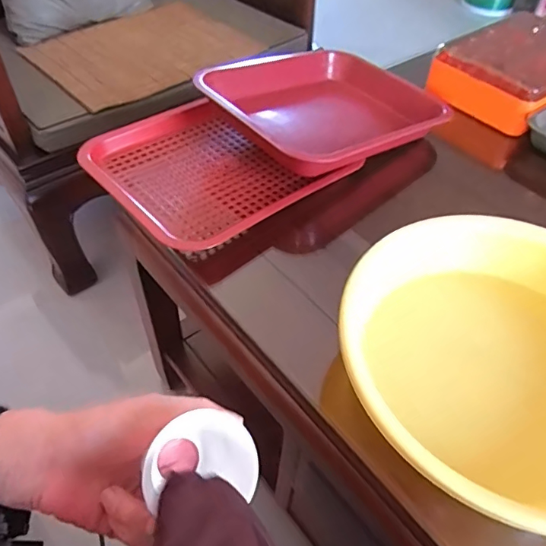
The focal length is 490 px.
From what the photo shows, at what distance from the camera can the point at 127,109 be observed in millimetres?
956

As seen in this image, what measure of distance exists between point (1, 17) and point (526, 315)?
1.262 meters

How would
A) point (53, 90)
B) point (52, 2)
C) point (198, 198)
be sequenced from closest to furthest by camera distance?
point (198, 198)
point (53, 90)
point (52, 2)

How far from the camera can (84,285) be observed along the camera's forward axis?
3.767ft

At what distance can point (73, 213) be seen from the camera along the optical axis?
1033mm

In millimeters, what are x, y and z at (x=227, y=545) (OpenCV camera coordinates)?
(-21, 126, 228)

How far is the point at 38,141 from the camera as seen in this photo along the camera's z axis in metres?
0.890

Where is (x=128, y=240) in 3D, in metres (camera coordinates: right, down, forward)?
(-0.340, -0.076, 1.155)

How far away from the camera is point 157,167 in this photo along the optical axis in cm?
66.2

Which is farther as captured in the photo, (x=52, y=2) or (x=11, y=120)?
(x=52, y=2)

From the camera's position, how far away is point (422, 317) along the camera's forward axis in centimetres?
52.0

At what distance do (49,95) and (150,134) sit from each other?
0.383 m

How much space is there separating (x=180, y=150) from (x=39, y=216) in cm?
47.5

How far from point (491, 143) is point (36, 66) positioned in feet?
2.879

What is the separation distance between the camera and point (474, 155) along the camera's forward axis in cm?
79.4

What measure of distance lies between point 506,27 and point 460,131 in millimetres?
224

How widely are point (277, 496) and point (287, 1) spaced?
3.612 feet

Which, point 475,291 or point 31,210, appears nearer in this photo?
point 475,291

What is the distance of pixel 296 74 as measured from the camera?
0.777m

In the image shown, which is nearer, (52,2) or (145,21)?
(52,2)

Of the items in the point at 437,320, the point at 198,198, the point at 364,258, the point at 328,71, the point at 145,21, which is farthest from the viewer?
the point at 145,21

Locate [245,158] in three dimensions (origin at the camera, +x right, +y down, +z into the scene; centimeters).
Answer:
(-3.9, -16.1, 68.9)

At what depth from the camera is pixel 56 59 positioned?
3.344 ft
